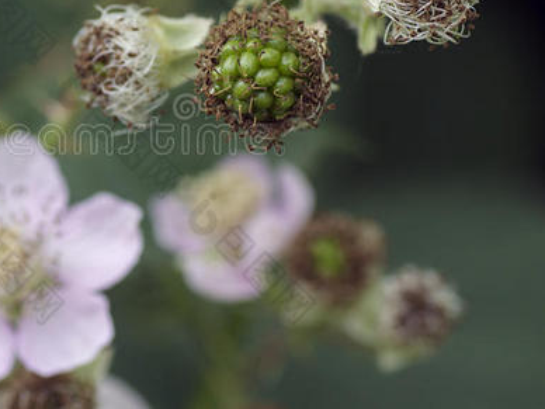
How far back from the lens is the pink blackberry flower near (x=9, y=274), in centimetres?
Its depth is about 15 centimetres.
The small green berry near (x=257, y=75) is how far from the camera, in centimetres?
Roughly 12 centimetres.
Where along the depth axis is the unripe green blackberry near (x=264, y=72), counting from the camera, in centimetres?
Roughly 12 centimetres.
